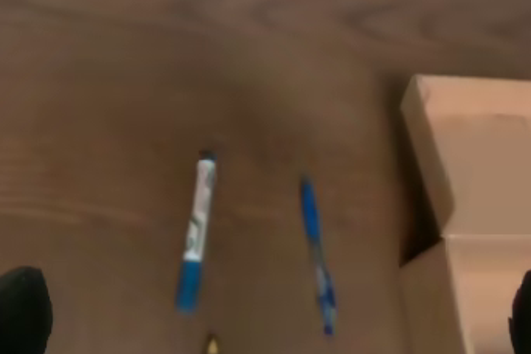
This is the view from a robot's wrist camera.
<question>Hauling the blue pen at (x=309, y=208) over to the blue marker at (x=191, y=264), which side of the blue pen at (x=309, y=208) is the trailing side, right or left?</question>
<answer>Right</answer>
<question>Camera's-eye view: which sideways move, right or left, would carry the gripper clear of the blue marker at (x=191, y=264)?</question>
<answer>Right</answer>
